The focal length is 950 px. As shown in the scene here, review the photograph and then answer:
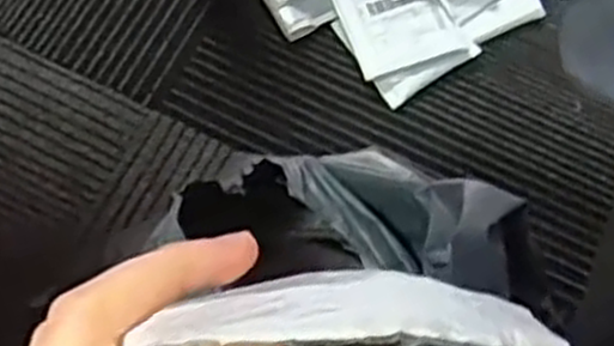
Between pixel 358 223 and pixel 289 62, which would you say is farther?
pixel 289 62

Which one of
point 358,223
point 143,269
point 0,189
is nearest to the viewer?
point 143,269

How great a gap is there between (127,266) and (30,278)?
67.2 centimetres

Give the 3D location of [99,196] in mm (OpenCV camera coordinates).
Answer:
(-193, 22, 890)

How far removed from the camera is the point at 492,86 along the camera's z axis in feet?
3.13

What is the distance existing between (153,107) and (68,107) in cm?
8.2

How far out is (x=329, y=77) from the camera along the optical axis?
0.94 metres

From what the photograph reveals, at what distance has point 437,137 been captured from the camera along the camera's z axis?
0.91 m

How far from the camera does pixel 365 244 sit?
0.57m

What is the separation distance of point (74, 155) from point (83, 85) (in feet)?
0.24

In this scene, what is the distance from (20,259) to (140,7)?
28.1 centimetres

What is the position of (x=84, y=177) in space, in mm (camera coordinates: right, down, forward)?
(-209, 4, 896)

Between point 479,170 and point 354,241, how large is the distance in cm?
33.6

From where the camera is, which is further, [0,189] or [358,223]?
[0,189]

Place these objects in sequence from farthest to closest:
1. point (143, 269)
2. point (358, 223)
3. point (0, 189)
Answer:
point (0, 189) > point (358, 223) > point (143, 269)

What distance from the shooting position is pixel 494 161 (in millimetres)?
884

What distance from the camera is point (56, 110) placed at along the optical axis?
924mm

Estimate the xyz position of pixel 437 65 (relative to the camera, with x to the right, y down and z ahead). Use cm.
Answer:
(13.0, -10.7, 93.9)

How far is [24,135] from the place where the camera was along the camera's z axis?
916mm

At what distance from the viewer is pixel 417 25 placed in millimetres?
945

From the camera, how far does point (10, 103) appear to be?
92.8 cm

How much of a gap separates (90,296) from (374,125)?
70.5 centimetres

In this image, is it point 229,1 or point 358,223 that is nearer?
point 358,223
